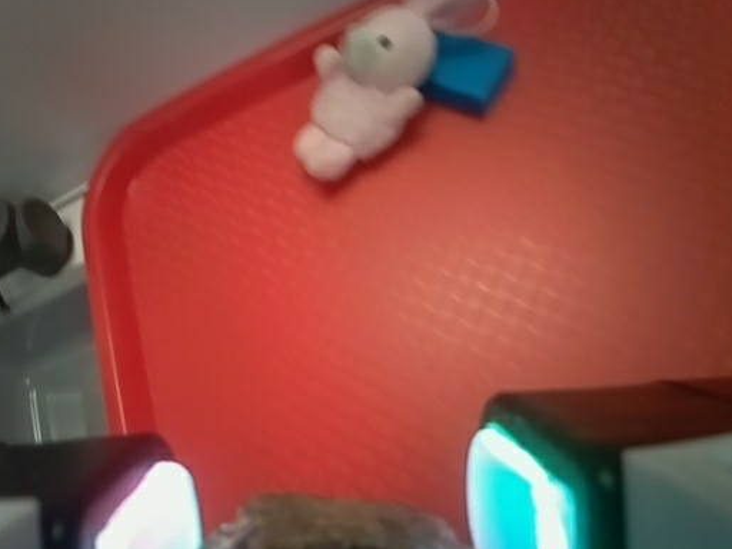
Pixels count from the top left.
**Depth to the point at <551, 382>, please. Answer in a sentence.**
From the look of it, the point at <551, 382> is 18.7 centimetres from the camera.

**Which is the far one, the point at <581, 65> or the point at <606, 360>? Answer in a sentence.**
Out of the point at <581, 65> and the point at <606, 360>, the one further from the camera is the point at <581, 65>.

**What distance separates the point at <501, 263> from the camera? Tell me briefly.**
The point at <501, 263> sits 20.3 centimetres from the camera.

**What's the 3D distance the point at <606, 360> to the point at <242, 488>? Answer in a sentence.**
The distance from the point at <606, 360> to the point at <242, 488> is 16.1 centimetres.

